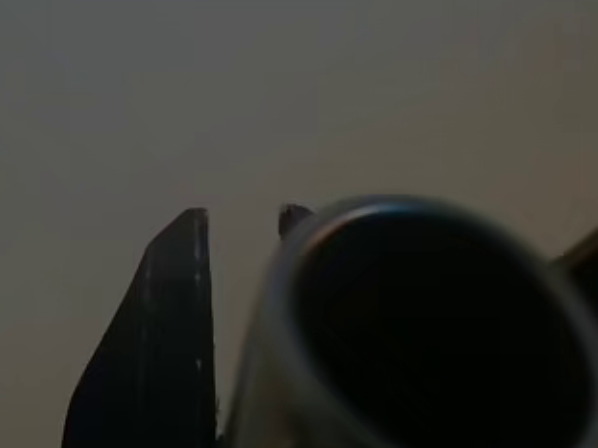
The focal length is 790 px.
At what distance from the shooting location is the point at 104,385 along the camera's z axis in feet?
0.239

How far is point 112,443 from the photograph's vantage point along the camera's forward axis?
0.069m

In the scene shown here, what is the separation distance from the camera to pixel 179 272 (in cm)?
8.4

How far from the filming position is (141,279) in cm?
8.3

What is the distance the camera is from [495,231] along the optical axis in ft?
0.221

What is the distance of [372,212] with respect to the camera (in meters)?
0.066

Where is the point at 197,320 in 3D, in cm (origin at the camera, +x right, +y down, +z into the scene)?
(-1.0, 1.0, 7.9)

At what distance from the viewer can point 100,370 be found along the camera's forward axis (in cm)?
7.4

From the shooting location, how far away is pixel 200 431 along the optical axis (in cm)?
7.0

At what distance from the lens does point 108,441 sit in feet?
0.225
